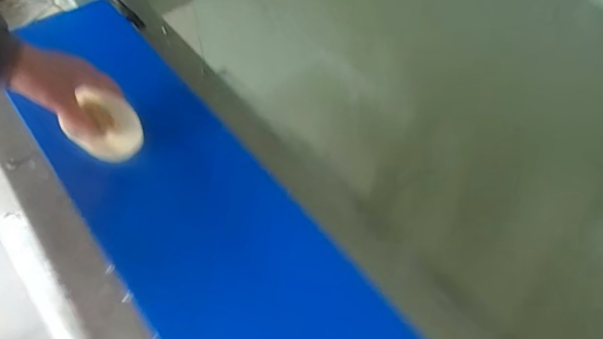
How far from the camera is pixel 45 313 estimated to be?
123.7 cm

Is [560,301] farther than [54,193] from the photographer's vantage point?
Yes

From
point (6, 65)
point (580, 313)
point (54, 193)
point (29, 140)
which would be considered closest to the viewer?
point (6, 65)

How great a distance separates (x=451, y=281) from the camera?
1.636 meters

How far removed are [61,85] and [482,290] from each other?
4.816 ft

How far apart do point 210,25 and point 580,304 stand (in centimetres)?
139.6

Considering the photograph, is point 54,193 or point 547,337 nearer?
point 54,193

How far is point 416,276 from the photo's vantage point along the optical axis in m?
1.749

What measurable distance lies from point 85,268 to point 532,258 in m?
1.424

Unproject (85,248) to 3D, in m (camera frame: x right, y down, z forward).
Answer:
(-0.233, 0.086, 0.498)

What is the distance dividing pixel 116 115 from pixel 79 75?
0.191ft

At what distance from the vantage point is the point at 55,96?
1.655 ft

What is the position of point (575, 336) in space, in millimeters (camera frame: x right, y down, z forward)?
(829, 508, 1407)

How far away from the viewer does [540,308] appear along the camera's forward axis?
147.8cm

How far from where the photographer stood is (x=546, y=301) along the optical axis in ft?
4.835

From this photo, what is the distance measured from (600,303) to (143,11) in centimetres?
147.5

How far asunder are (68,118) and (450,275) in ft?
4.744

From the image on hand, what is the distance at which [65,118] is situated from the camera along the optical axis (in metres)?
0.527

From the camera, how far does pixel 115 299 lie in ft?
1.529

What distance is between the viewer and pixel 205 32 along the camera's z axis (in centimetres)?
140.0

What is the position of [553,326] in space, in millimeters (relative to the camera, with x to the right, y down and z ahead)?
(784, 488, 1444)

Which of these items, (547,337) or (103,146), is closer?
(103,146)

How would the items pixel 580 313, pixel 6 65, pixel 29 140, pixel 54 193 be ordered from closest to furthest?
1. pixel 6 65
2. pixel 54 193
3. pixel 29 140
4. pixel 580 313
